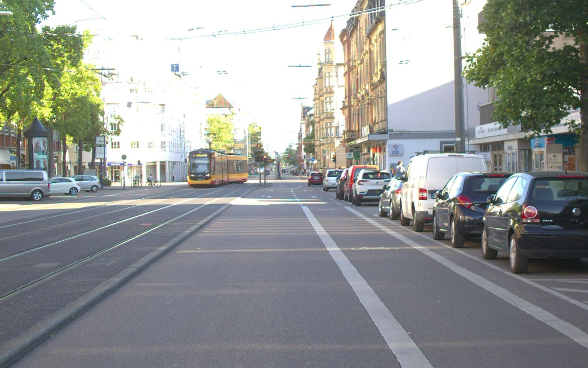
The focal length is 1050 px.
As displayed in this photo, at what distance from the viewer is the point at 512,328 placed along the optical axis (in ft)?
34.6

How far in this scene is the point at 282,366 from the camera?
8530mm

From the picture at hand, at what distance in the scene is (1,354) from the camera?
29.0 feet

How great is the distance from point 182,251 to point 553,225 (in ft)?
25.9

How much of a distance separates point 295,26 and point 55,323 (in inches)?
1345

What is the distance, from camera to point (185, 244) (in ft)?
68.9

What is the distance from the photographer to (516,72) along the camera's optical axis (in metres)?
31.7

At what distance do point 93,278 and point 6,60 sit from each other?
5169 centimetres

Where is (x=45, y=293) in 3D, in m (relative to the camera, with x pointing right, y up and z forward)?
(-3.14, -1.43, 13.37)

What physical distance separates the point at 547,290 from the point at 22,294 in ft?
22.0

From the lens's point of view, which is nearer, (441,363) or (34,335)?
(441,363)

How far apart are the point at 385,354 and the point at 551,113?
2236 centimetres

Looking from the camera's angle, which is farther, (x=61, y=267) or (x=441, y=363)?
(x=61, y=267)

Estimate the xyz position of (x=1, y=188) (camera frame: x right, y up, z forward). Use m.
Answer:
(-17.73, -0.47, 63.93)

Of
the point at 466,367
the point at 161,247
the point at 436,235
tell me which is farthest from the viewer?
the point at 436,235

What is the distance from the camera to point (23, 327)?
33.9 feet

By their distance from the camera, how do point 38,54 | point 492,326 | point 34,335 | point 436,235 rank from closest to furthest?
point 34,335 < point 492,326 < point 436,235 < point 38,54

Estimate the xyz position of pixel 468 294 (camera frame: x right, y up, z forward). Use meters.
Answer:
(2.21, -1.42, 13.19)

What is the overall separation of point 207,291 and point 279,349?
450 cm

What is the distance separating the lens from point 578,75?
103ft

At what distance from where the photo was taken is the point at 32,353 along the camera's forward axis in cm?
885

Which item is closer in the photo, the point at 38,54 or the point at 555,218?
the point at 555,218

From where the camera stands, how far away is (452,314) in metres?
11.4
